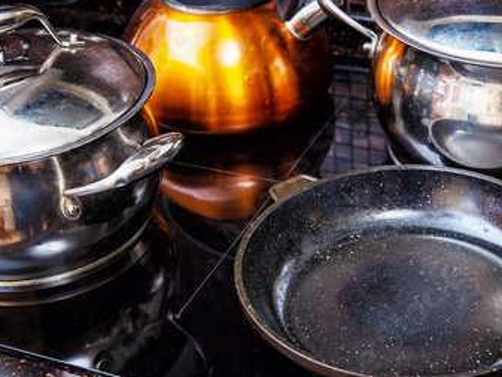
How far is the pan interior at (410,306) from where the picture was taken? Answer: 91.5 centimetres
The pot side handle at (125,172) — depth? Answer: 88.3 centimetres
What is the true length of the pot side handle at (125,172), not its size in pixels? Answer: 10.2 centimetres
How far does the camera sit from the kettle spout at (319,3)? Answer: 104.1 centimetres
